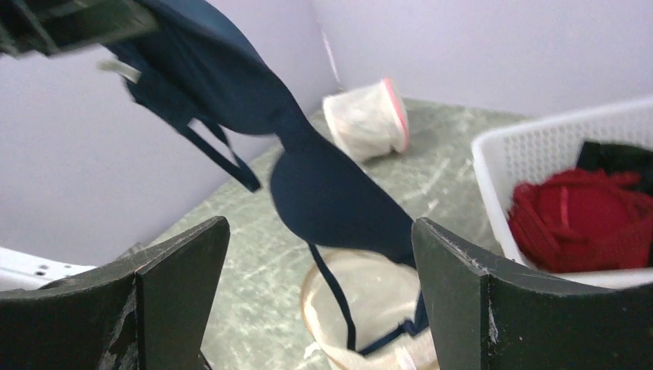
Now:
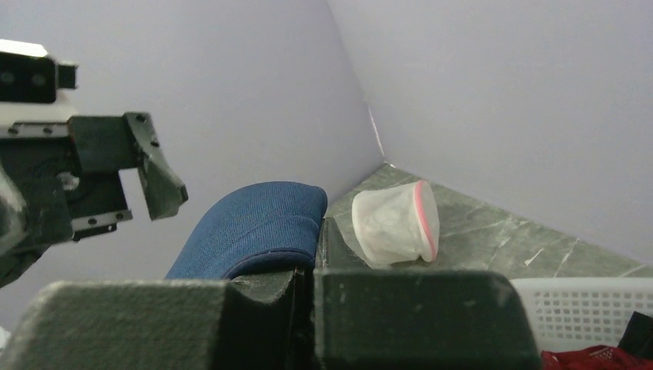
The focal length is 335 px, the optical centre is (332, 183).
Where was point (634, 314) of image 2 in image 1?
[585, 142]
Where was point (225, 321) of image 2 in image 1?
on the gripper
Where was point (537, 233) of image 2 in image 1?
[493, 118]
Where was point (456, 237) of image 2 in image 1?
[421, 132]
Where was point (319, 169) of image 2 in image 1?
hidden
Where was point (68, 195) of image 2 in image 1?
out of view
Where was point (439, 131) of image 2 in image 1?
[397, 37]
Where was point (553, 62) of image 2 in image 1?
out of view
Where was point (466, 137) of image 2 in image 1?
[424, 37]
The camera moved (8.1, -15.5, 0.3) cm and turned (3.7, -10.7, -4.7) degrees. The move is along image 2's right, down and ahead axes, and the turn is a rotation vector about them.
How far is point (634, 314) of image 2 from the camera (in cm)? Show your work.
Match in image 1: (585, 142)
Lens distortion: small
With the camera's turn undone = (585, 142) rotated by (-3.7, 10.7, 4.7) degrees = (702, 186)
Parallax in y = 186 - 314 = -128 px
Pixels from centre = 186 - 183 = 3 px
Depth = (focal length * move down - pixels from centre * move ahead) / parallax = (335 * (-15.5) - 3 * 0.3) / (-128) = (-5192.5 - 0.9) / (-128) = -5193.4 / (-128) = 40.6 cm
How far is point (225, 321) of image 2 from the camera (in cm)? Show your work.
Match in image 1: it moves with the camera, so can't triangulate
Depth by eye ~ 3.4 cm
